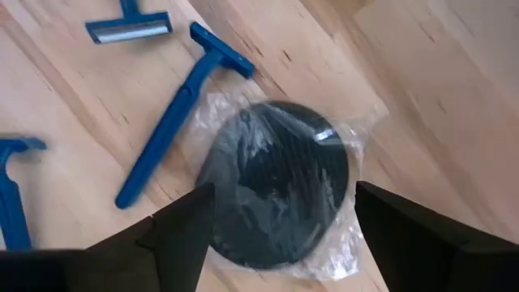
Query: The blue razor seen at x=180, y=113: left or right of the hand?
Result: left
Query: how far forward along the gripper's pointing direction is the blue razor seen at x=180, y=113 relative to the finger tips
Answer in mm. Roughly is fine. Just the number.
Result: 47
